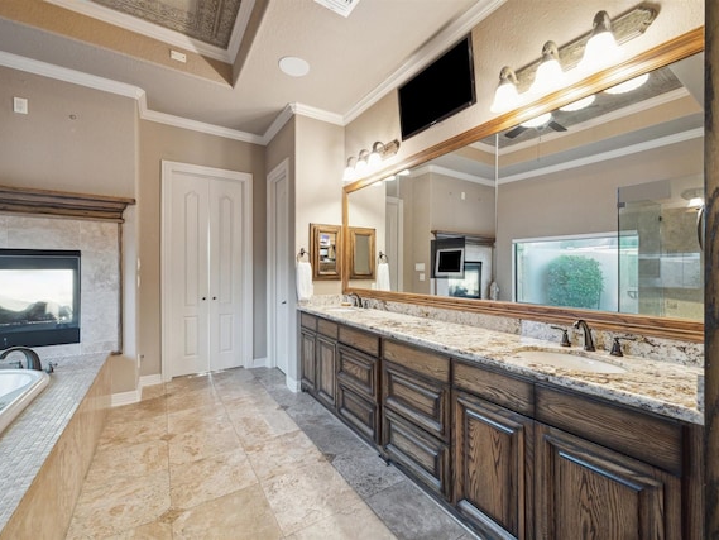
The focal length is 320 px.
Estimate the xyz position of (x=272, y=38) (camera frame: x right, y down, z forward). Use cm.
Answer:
(-62, -165, 228)

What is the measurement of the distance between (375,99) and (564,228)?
6.78ft

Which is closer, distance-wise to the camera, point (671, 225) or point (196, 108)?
point (671, 225)

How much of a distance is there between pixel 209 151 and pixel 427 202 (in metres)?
2.72

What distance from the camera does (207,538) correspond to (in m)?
1.49

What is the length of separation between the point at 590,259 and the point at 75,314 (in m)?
3.70

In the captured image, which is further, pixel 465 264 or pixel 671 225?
pixel 465 264

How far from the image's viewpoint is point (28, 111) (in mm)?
2510

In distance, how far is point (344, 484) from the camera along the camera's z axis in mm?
1856

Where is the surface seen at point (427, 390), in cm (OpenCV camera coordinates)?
(36, 63, 168)

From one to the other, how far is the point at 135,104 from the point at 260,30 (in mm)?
1553

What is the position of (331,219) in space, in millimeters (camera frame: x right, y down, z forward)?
(-293, -530, 3359)

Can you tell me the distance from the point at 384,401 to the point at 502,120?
1.86 meters

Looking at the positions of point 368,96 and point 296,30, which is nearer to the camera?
point 296,30

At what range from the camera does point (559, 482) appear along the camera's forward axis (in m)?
1.15

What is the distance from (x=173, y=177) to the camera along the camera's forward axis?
3535mm

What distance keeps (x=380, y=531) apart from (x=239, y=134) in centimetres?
403

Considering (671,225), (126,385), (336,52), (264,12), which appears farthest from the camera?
(126,385)

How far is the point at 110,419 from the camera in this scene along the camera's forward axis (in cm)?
262

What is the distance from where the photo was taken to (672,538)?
3.02 feet

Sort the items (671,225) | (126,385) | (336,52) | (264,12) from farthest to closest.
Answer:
(126,385) > (336,52) > (264,12) > (671,225)

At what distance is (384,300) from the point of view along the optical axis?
9.65 feet

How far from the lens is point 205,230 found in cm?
373
